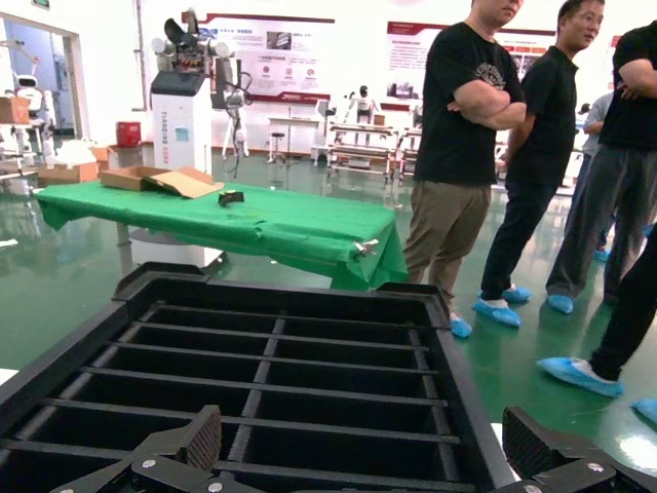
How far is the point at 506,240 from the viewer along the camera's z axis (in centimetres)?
203.6

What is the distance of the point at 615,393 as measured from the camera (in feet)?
5.30

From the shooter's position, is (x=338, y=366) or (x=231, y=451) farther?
(x=338, y=366)

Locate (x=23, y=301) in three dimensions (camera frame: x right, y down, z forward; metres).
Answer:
(-1.596, 0.272, 2.063)

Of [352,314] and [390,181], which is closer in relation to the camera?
[352,314]

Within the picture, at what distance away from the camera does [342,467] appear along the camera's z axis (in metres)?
0.29

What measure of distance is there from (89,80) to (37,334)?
223.74 inches

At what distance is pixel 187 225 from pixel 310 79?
5.78 m

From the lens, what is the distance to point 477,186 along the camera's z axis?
5.010 ft

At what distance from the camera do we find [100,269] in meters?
2.50

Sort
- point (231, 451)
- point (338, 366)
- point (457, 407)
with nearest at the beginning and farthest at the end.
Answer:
point (231, 451) → point (457, 407) → point (338, 366)

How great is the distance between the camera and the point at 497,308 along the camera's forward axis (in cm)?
217.8

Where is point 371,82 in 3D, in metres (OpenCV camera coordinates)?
(0.632, -2.606, 6.287)

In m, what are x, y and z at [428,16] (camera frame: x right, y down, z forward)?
(1.453, -3.446, 5.922)

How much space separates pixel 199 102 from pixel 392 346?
7.541 feet

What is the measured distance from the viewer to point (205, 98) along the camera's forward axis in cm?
241.4

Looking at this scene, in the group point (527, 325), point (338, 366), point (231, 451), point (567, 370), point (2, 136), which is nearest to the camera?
point (231, 451)

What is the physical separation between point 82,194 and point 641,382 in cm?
237.4

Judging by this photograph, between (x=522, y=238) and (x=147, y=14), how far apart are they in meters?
7.14

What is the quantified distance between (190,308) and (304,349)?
0.458 feet

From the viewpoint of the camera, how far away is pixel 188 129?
2.29 meters

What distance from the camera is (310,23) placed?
241.81 inches

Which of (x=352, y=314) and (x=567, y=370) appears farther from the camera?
(x=567, y=370)
